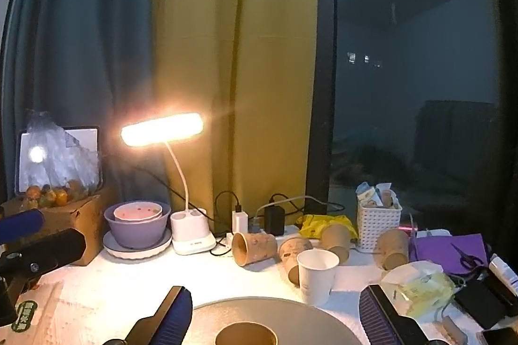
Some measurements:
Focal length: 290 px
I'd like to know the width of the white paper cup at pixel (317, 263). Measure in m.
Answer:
Around 0.059 m.
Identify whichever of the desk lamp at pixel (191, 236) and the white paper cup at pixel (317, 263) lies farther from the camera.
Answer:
The desk lamp.
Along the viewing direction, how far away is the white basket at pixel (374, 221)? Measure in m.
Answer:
Around 0.642 m.
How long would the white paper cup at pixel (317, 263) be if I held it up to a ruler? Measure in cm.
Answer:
Around 10.0 cm.
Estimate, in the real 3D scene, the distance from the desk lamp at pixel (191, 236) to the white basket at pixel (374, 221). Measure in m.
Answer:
Around 0.432 m.
